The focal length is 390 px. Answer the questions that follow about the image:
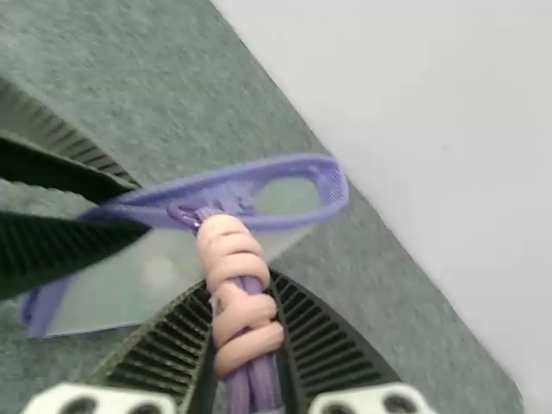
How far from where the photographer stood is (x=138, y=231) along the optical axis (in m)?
0.15

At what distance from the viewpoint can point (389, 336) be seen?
0.48 metres

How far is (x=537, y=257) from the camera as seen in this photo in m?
0.48

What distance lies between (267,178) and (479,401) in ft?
1.74

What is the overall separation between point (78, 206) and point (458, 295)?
51.3 cm

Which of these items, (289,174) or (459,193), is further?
(459,193)

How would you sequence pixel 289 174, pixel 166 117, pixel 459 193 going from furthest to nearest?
pixel 459 193
pixel 166 117
pixel 289 174

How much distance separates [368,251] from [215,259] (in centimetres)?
43.8

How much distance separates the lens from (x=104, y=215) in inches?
5.70

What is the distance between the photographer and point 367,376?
3.21 inches

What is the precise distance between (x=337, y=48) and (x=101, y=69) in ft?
0.86

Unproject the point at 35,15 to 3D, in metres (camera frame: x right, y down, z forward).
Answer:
(-0.234, -0.181, 0.364)

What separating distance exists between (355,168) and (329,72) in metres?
0.14

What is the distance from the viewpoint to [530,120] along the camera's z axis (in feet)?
1.33

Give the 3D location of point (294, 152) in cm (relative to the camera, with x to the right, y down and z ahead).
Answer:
(1.3, -7.2, 50.6)

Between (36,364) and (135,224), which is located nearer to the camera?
(135,224)

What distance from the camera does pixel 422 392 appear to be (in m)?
0.48

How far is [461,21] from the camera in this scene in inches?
15.30

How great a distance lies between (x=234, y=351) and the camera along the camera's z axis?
0.284 feet

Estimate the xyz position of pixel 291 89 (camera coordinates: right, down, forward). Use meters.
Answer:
(0.010, -0.160, 0.526)

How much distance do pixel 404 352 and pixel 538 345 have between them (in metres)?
0.22

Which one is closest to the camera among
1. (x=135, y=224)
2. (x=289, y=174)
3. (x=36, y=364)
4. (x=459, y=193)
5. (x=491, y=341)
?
(x=135, y=224)
